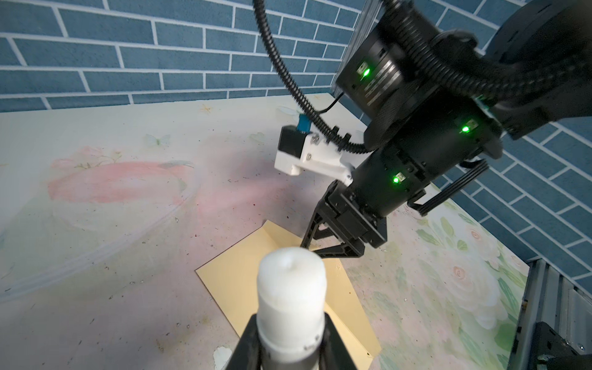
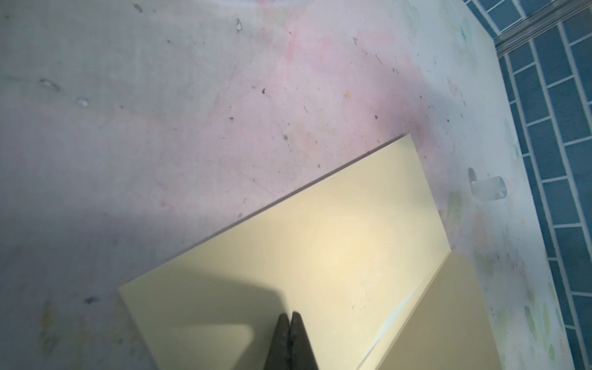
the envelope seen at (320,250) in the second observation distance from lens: 0.117 metres
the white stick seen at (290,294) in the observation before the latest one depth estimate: 0.067 metres
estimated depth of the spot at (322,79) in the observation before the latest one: 0.708 metres
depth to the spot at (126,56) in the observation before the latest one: 0.380 metres
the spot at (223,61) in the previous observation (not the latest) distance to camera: 0.484 metres
